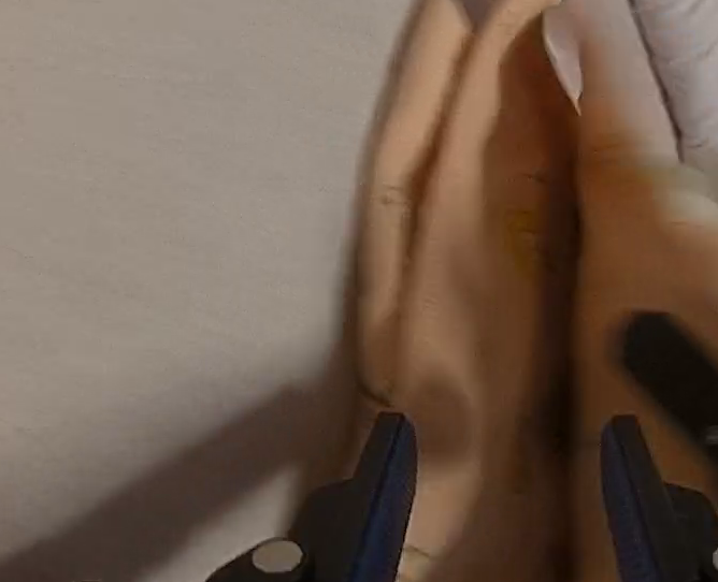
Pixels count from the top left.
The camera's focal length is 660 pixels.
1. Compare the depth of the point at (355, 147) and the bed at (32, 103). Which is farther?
Of the point at (355, 147) and the bed at (32, 103), the one sitting further away is the point at (355, 147).
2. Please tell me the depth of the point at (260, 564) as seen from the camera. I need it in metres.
Measured from the camera, the point at (260, 564) is 0.079 metres away.
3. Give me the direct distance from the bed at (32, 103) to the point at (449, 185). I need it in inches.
Straight-line distance, the bed at (32, 103) to the point at (449, 185): 4.0 inches.
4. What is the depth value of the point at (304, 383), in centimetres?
The point at (304, 383) has a depth from the camera of 14.0 centimetres.
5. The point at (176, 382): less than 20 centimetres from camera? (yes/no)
Yes
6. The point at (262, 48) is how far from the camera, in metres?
The point at (262, 48) lies at roughly 0.135 metres from the camera.
